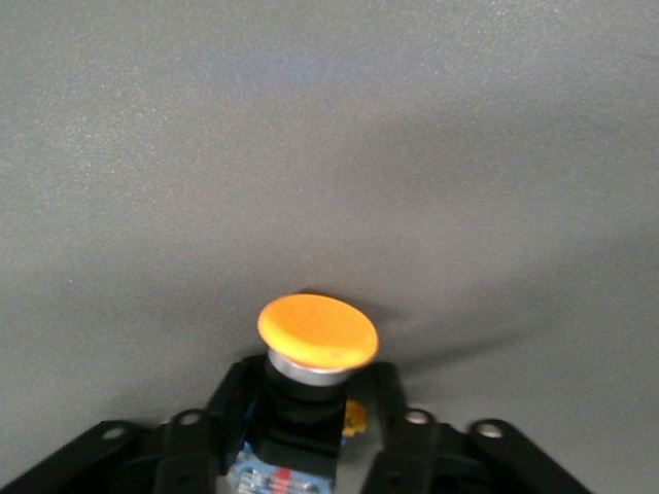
Operator: check: width of the yellow button at pixel (319, 331) < 9.1 cm?
Robot: yes
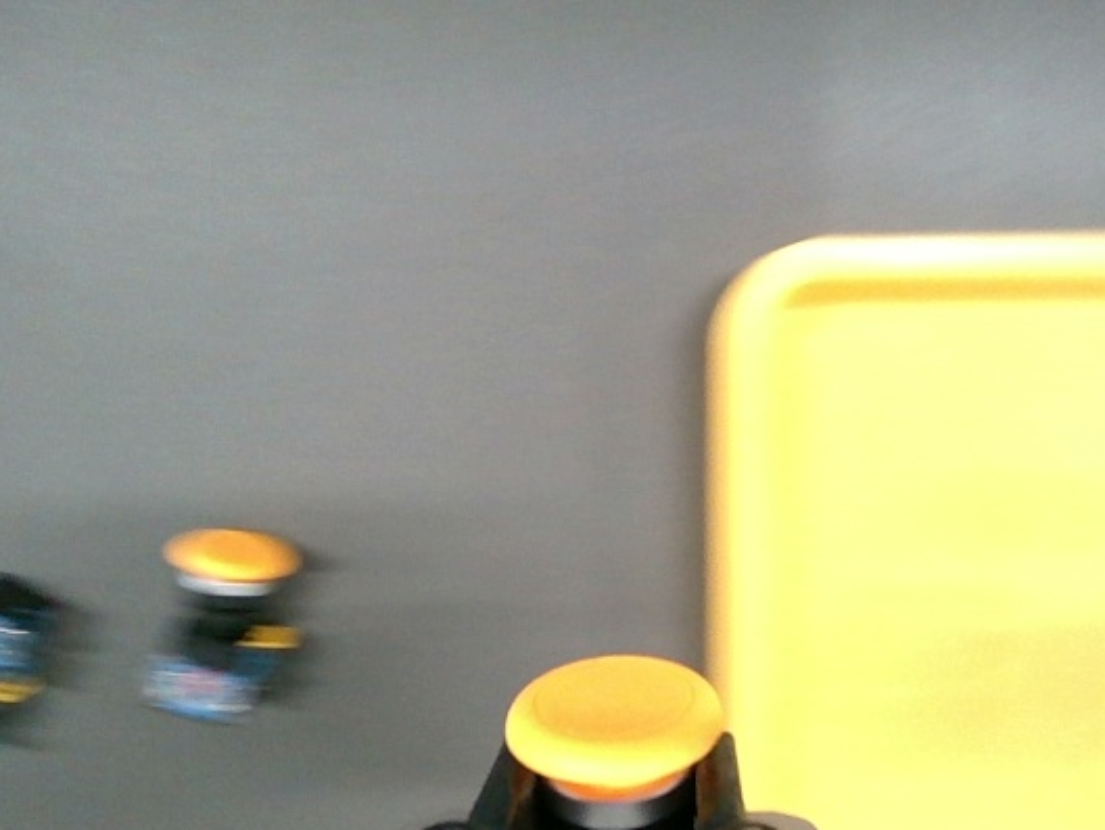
Operator: check: width of the orange-yellow-capped button at pixel (610, 726) < 8 cm?
Robot: yes
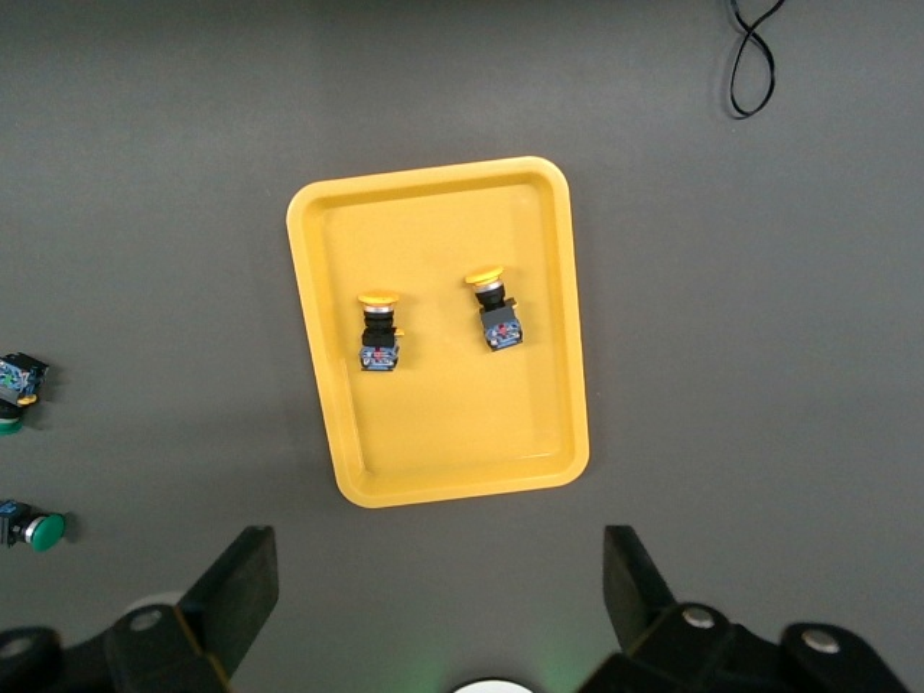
Operator: check: width of the yellow tray at pixel (469, 419) < 40 cm?
Robot: yes
